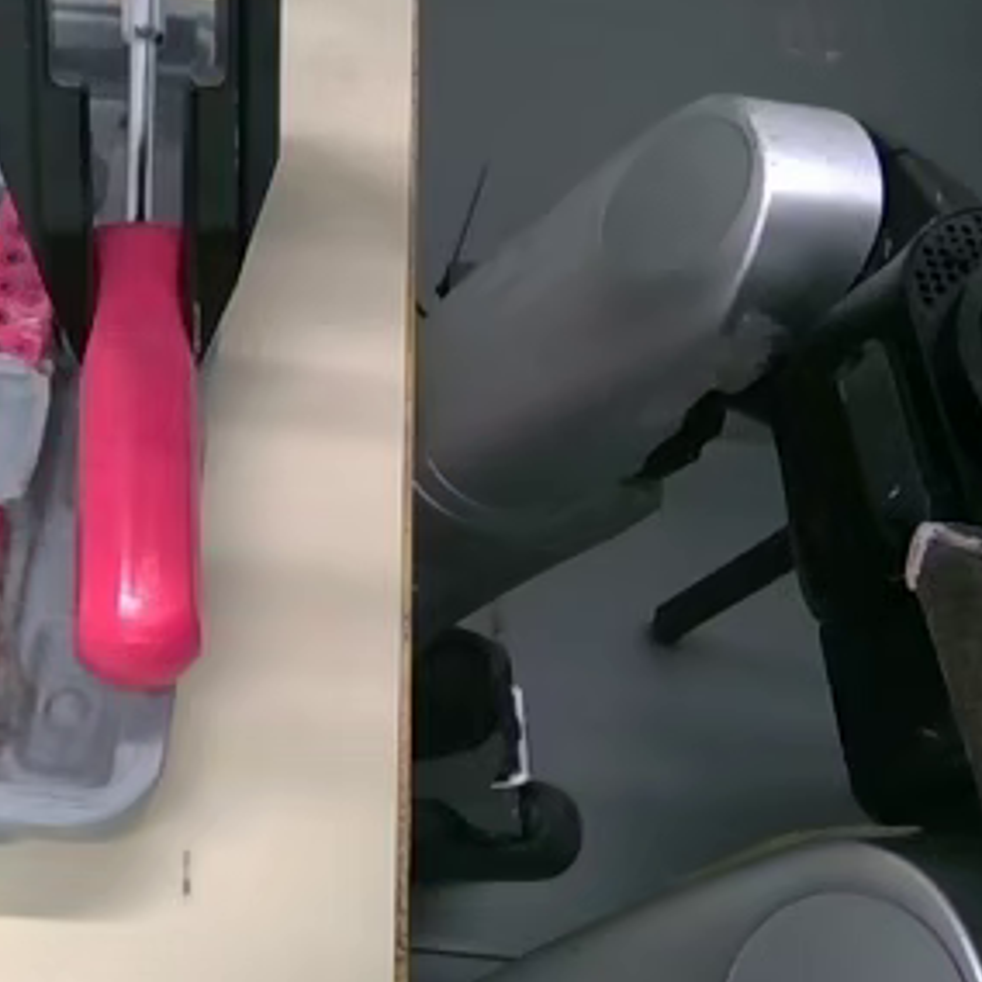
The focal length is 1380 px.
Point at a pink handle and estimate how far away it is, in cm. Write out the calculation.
Location: (140, 375)
Edges: (81, 456), (195, 456)
Apparent size = 195 − 81 = 114 px
True size ≈ 1.8 cm
Distance from the camera = focal length × true size / apparent size = 1380 × 1.8 / 114 = 21.8 cm
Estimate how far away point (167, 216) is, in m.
0.249
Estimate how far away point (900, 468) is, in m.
0.312
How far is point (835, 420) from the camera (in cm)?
34.1
